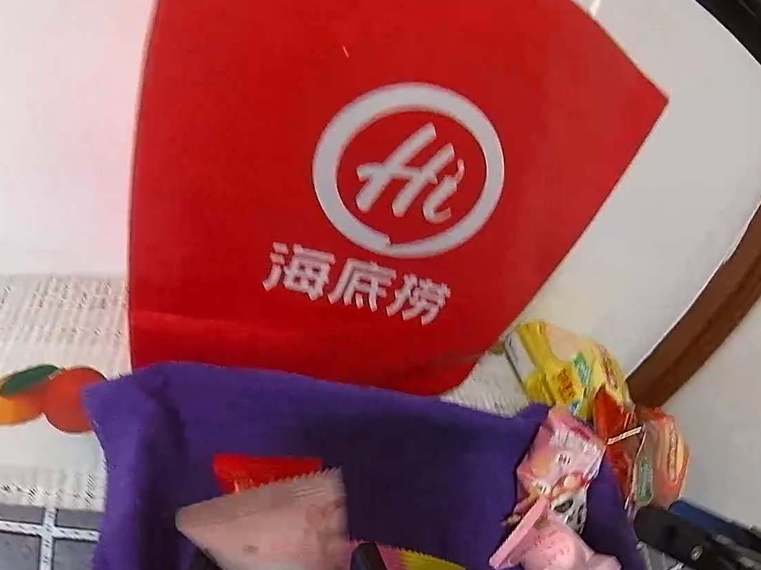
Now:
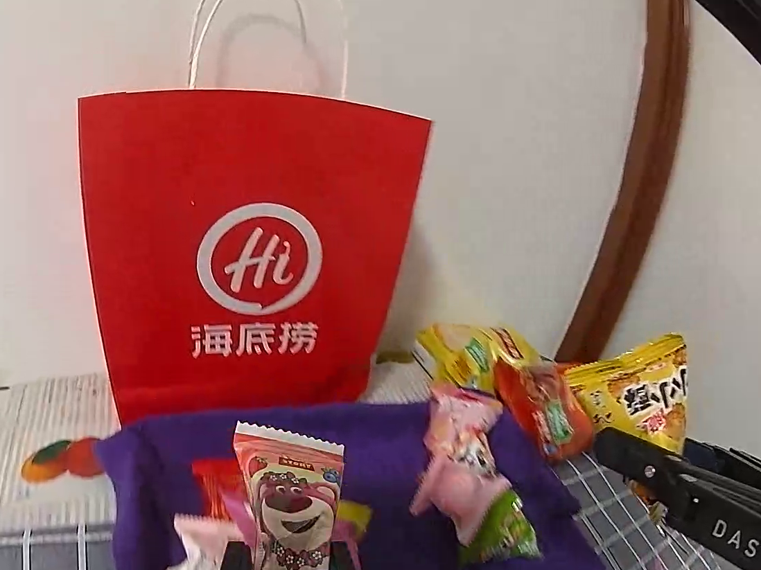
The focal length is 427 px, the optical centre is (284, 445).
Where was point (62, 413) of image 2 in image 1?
[52, 326]
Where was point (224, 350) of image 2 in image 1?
[311, 290]
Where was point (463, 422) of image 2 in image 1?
[573, 464]
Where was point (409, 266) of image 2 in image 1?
hidden
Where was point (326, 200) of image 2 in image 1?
[531, 129]
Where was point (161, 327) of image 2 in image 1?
[228, 232]
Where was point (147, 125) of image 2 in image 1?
out of view
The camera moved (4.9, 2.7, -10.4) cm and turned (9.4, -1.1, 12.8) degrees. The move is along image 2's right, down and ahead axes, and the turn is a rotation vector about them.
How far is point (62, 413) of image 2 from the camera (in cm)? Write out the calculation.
Match in image 1: (52, 326)
Lens distortion: too large to triangulate
Depth ≈ 36.3 cm
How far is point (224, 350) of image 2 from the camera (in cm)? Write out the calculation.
Match in image 1: (311, 290)
Lens distortion: too large to triangulate
Depth ≈ 31.5 cm
